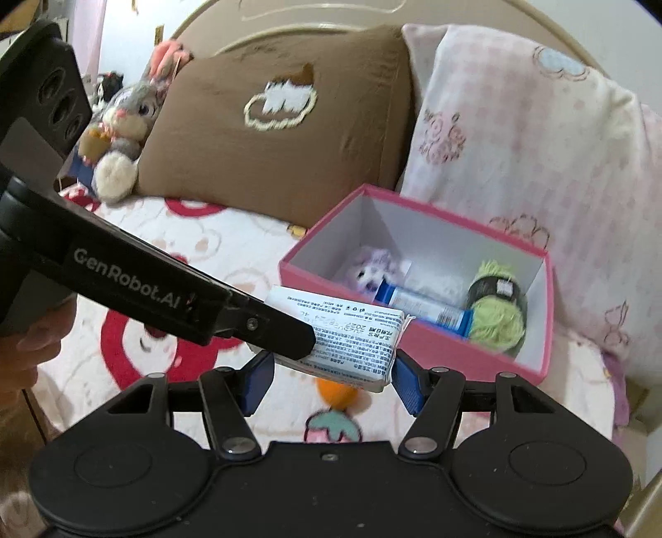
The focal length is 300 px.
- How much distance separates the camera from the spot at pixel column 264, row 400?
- 31.2 centimetres
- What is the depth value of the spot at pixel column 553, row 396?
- 29.0 centimetres
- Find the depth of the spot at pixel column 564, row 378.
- 30.6 centimetres
